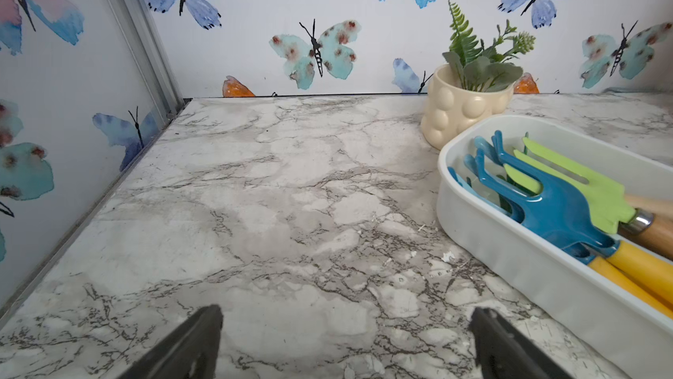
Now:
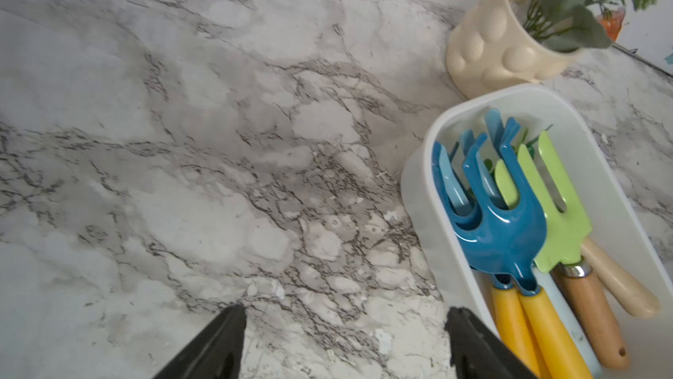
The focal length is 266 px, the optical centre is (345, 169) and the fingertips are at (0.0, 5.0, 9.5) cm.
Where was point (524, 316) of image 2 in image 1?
[623, 273]
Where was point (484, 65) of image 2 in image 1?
[454, 124]
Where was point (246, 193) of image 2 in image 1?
[313, 282]
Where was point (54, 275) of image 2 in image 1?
out of view
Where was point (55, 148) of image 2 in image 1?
[148, 301]
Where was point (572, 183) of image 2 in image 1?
[576, 161]
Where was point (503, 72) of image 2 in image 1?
[469, 121]
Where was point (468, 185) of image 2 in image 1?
[495, 193]
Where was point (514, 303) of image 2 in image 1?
[606, 267]
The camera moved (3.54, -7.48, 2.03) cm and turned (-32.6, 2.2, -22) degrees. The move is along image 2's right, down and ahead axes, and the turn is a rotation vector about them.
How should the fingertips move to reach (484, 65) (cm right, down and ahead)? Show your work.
Same point in image 1: (454, 124)
Lens distortion: small
Corrected for the turn = (454, 124) rotated by (32.6, -2.2, 22) degrees = (512, -2)
Parallax in y = -2 - 65 = -67 px
Pixels from centre = -2 - 169 = -171 px
Depth = (focal length * move down - pixels from centre * move ahead) / parallax = (266 * (-7.48) - (-171) * 2.03) / (-67) = (-1989.68 - (-347.13)) / (-67) = -1642.55 / (-67) = 24.5 cm
Right of the camera ~ 12.9 cm
Down from the camera ~ -9.0 cm
From the fingertips = (right, down, depth) - fingertips = (12.9, -9.0, 24.5) - (0.0, 5.0, 9.5) = (12.9, -14.0, 15.0) cm
Between the fingers? no
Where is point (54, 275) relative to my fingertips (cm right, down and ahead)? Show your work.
Same point in image 1: out of view, so can't triangulate
Depth by eye ~ 16.5 cm
Right of the camera ~ -18.2 cm
Down from the camera ~ 6.1 cm
From the fingertips = (right, down, depth) - fingertips = (-18.2, 6.1, 16.5) - (0.0, 5.0, 9.5) = (-18.2, 1.1, 7.0) cm
Between the fingers? no
